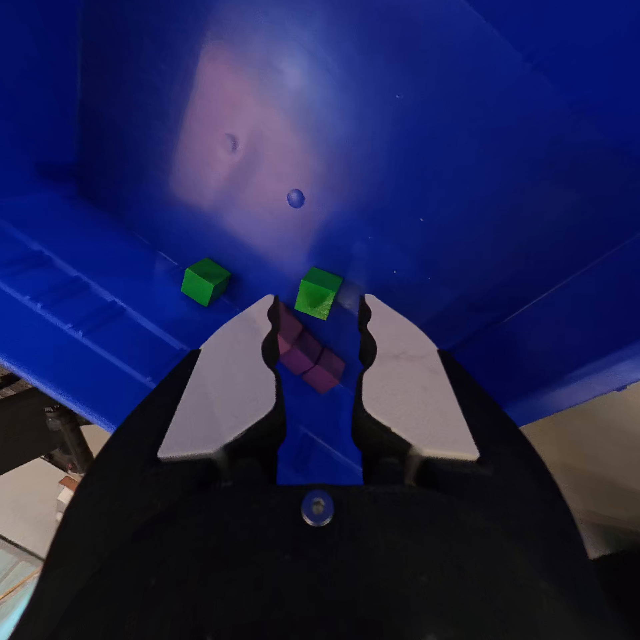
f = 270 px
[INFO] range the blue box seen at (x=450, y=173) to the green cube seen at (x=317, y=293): 3.3 in
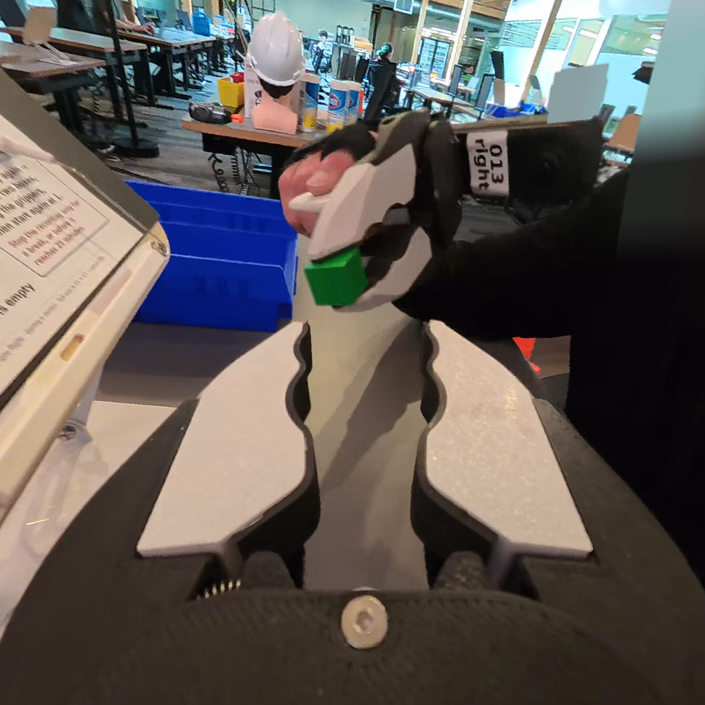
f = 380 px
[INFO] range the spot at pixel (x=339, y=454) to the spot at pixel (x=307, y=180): 9.8 in
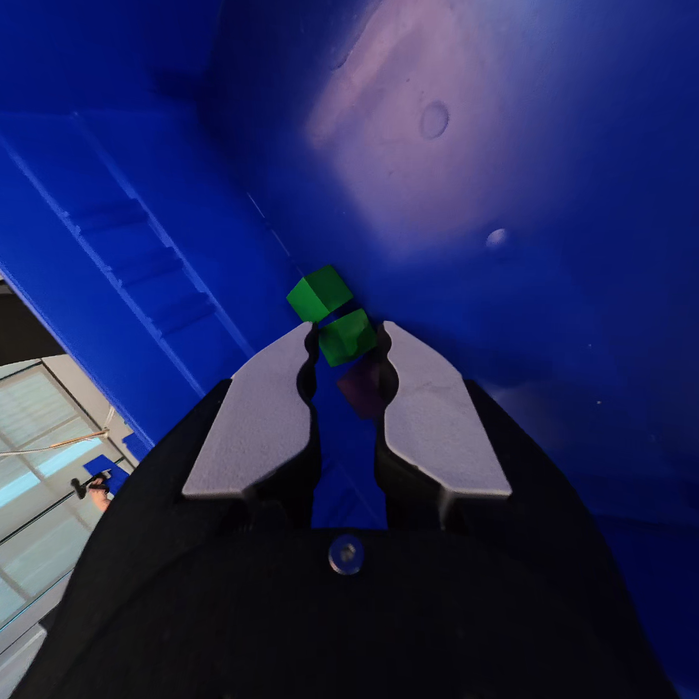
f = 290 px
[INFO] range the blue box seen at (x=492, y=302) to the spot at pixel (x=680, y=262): 1.9 in
